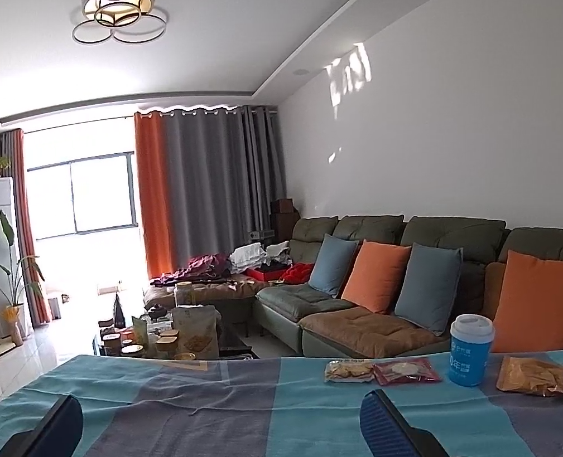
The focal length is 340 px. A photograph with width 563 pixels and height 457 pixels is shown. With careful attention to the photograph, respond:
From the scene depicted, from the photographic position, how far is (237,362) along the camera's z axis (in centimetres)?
41.7

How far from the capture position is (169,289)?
2.328 metres

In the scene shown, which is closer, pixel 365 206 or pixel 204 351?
pixel 204 351

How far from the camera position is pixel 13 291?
2.442 metres

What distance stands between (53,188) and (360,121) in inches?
134.38

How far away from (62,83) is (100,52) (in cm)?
59.3

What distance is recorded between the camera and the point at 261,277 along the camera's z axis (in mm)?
2584

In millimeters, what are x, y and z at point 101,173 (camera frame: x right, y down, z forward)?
(-2070, -738, 3645)

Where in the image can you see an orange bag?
(533, 377)

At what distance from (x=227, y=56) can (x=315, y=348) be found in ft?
7.815

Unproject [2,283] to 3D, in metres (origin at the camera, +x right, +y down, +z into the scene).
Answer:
(-2.530, 0.381, 2.350)

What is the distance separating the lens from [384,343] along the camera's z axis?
1205mm

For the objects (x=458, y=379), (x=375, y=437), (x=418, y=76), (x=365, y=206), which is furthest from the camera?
(x=365, y=206)

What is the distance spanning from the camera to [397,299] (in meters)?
1.662

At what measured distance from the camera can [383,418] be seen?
0.286ft

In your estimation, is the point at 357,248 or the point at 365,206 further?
the point at 365,206

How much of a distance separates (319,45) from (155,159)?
2015mm

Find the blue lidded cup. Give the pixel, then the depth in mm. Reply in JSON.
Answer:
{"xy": [470, 350], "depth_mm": 321}

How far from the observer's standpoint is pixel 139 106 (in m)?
3.221
